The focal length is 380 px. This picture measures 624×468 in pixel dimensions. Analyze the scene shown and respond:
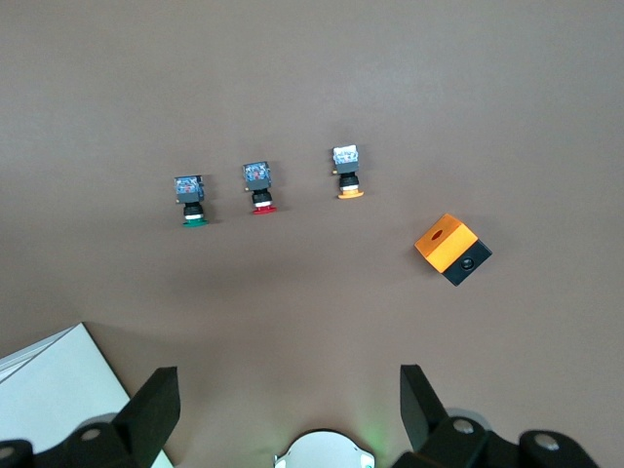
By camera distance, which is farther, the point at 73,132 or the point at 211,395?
the point at 211,395

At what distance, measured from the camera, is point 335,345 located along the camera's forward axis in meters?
0.662

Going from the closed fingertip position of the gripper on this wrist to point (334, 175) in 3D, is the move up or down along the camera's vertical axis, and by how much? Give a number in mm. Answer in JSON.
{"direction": "up", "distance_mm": 152}

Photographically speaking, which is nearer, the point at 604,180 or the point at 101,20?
the point at 101,20

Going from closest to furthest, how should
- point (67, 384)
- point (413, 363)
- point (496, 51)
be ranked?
point (496, 51) → point (67, 384) → point (413, 363)

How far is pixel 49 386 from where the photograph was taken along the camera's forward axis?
0.544 meters

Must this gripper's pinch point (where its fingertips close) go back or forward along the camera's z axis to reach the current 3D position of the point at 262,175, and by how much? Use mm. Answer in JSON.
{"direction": "forward", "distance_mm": 399}

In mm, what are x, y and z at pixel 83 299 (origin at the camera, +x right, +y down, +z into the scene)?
(-400, 111, 648)

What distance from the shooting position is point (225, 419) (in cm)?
70.6

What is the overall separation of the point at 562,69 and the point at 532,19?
82 millimetres

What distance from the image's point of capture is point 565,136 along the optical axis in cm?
56.2

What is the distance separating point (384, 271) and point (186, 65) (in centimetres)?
43.9

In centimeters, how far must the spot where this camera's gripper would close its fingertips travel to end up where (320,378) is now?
55.3

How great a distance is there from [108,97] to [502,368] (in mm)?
789

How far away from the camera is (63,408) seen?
1.806ft

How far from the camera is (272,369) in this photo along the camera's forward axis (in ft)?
2.218

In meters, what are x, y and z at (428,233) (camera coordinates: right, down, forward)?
(0.181, -0.003, 0.597)

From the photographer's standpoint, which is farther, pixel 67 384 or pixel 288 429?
pixel 288 429

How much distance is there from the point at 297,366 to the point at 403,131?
43.6 centimetres

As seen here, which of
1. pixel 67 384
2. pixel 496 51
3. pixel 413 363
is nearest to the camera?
pixel 496 51

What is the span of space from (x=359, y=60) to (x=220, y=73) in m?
0.203

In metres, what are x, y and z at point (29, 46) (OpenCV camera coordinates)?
(-0.416, -0.277, 0.548)

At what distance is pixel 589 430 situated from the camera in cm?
69.4

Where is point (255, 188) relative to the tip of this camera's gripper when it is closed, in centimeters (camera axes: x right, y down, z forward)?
(-7.7, -13.0, 40.3)

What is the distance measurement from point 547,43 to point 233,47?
0.448 m

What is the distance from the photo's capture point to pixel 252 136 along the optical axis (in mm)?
575

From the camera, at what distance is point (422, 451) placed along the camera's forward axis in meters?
0.092
